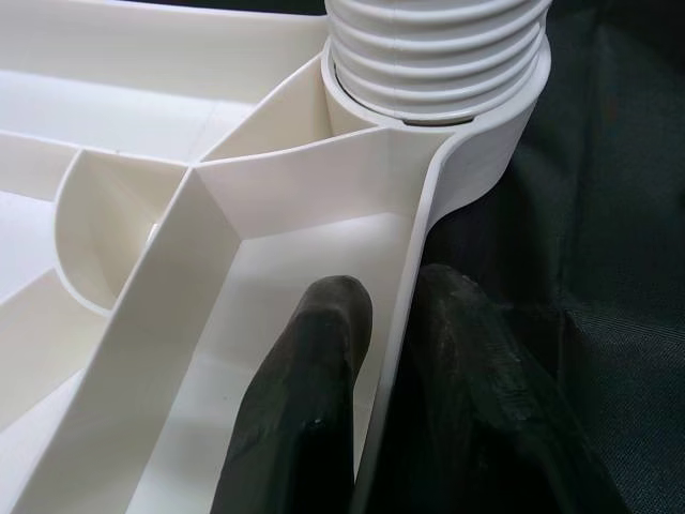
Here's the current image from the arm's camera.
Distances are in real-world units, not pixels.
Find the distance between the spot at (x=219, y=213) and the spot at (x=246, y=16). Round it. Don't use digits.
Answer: seven centimetres
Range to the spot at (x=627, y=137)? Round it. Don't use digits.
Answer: fourteen centimetres
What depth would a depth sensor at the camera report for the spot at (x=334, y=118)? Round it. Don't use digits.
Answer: thirteen centimetres
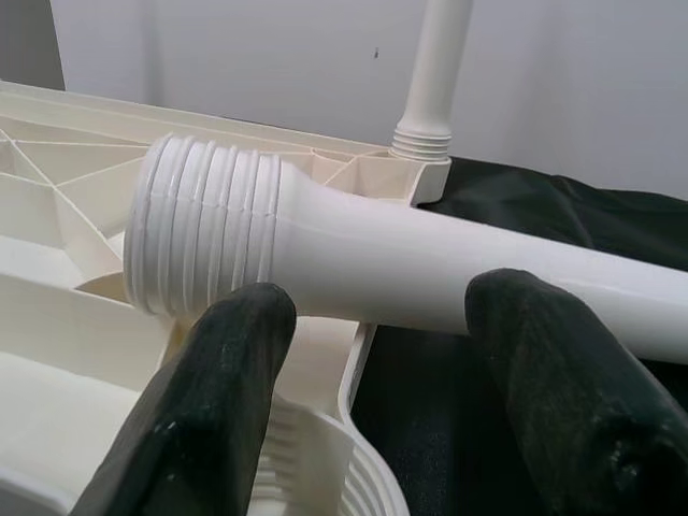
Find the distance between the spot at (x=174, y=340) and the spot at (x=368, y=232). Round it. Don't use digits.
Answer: six centimetres
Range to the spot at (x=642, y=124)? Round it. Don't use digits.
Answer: fifty centimetres
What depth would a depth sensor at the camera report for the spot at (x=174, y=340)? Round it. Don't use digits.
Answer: twelve centimetres
